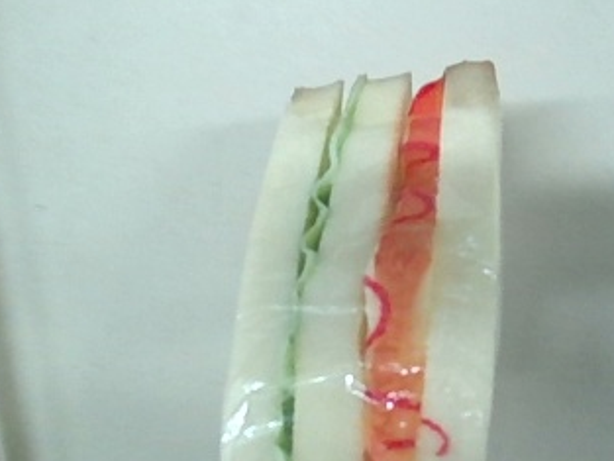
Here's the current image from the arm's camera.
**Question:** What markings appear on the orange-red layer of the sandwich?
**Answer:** Curved pinkish-red lines

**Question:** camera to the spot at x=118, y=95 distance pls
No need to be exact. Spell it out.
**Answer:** ten inches

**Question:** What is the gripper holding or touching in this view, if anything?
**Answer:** No gripper is visible in the photo, and nothing can be seen being held or touched.

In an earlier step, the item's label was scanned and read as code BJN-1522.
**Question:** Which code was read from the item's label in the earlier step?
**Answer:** BJN-1522

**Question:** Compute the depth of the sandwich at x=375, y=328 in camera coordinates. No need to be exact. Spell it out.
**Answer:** five inches

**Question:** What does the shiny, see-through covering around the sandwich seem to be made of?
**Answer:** It seems to be made of clear plastic film.

